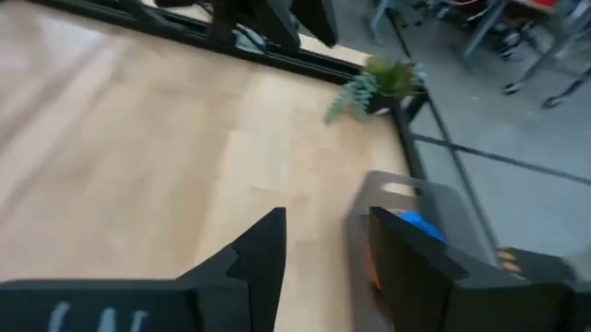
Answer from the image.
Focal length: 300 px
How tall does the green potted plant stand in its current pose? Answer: 0.107 m.
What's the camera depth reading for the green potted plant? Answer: 0.516 m.
